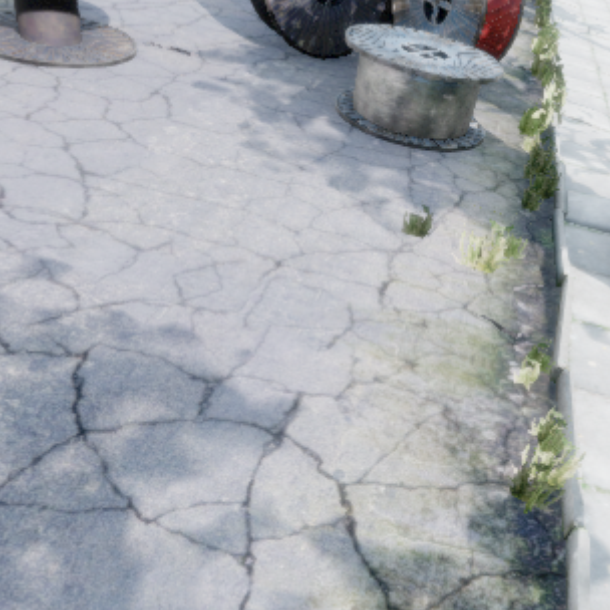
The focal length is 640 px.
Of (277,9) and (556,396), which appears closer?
(556,396)

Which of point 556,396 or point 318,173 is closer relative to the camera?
point 556,396

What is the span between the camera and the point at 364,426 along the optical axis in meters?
4.08

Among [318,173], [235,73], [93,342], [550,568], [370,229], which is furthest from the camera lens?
[235,73]

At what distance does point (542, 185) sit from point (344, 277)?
3.30m

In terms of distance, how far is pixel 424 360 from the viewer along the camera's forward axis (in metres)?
4.72

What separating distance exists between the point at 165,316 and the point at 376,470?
1953 millimetres

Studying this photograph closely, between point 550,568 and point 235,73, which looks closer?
point 550,568

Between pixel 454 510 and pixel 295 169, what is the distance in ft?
14.9

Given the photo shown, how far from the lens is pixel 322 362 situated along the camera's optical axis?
15.0 feet

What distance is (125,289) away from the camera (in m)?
4.99

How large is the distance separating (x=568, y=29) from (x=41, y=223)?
15.6 meters

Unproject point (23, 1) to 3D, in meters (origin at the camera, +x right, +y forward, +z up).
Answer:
(-3.31, 8.76, 3.59)

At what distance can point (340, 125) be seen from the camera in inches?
333

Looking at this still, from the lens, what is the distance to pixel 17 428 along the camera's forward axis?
378 centimetres

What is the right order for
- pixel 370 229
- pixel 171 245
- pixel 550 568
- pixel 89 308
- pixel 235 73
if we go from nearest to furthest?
pixel 550 568 → pixel 89 308 → pixel 171 245 → pixel 370 229 → pixel 235 73

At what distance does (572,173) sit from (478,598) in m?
6.74

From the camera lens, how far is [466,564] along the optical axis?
328cm

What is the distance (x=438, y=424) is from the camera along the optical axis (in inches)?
164

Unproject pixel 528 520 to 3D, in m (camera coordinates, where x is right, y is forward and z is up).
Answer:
(1.34, 3.57, -1.29)

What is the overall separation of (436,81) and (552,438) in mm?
5391

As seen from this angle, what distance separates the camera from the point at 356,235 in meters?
6.16

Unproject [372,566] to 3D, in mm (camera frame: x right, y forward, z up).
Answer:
(359, 3222, -1382)
